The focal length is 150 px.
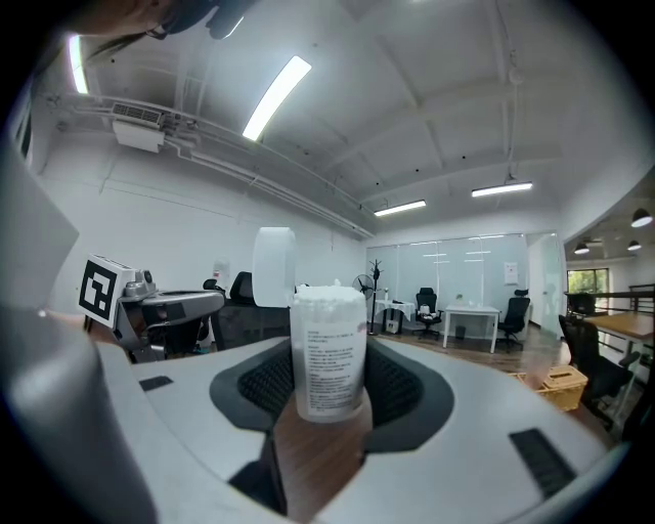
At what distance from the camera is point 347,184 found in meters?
3.825

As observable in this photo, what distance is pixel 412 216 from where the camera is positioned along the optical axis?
394.0 centimetres

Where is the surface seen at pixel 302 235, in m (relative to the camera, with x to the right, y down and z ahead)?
(-0.663, -0.628, 3.477)

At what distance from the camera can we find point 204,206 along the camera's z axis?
207.5 centimetres

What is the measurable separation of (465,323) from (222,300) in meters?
4.161

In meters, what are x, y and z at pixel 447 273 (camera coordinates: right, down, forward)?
(2.729, 0.246, 3.127)

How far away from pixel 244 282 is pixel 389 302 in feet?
10.725

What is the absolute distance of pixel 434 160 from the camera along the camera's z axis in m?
2.478

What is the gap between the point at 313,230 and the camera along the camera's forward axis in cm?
371.1

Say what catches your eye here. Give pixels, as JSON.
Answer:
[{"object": "labelled container", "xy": [329, 352]}]

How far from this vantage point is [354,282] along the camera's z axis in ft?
14.901

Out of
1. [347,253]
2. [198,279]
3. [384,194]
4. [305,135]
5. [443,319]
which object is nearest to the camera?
[198,279]

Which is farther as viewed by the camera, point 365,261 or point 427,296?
point 365,261

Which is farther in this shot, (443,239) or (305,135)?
(443,239)

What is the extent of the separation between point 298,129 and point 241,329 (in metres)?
3.108

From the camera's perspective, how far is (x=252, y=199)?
2.680 meters

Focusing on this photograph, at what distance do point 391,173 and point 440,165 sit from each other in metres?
1.100

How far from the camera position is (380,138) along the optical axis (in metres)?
2.118
